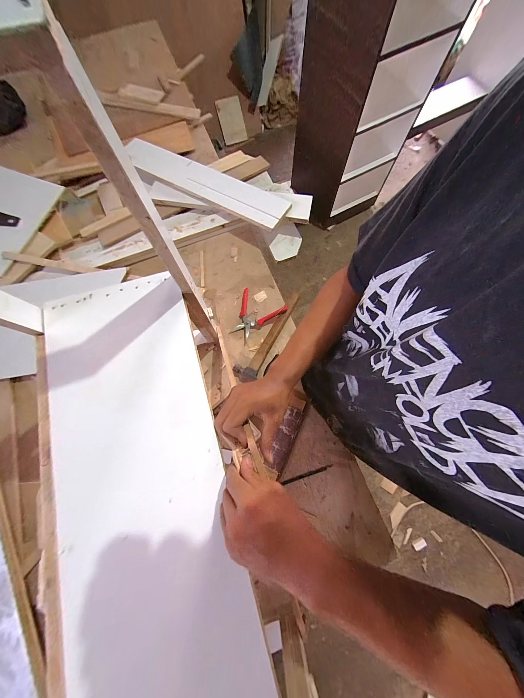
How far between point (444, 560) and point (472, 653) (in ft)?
4.146

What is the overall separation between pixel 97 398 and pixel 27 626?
1.587 feet

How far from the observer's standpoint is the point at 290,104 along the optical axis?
1609mm

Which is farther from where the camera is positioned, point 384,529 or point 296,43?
point 296,43

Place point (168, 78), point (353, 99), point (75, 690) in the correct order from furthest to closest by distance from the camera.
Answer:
1. point (168, 78)
2. point (353, 99)
3. point (75, 690)

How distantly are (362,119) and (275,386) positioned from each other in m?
1.282

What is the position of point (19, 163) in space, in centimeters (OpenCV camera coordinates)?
(-95.5, -73.2, 90.5)

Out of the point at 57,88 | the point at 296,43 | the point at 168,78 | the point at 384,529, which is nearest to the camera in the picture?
the point at 57,88

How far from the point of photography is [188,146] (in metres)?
0.886

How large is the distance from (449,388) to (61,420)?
49.7cm

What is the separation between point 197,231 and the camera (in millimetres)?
759

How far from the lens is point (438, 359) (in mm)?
212

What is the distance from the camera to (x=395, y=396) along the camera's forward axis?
0.288 m

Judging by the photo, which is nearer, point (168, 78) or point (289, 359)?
point (289, 359)

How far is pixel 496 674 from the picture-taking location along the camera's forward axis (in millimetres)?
195

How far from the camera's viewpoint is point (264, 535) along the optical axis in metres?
0.241

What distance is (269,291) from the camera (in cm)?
73.8

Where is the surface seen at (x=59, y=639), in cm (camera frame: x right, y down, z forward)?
(-25.0, 35.8, 28.3)

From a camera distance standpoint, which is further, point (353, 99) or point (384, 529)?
point (353, 99)

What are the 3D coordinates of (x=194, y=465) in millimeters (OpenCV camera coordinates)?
(-100, 172, 338)

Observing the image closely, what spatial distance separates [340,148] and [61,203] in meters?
1.165

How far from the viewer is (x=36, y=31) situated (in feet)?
0.428

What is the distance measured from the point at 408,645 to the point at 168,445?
12.88 inches
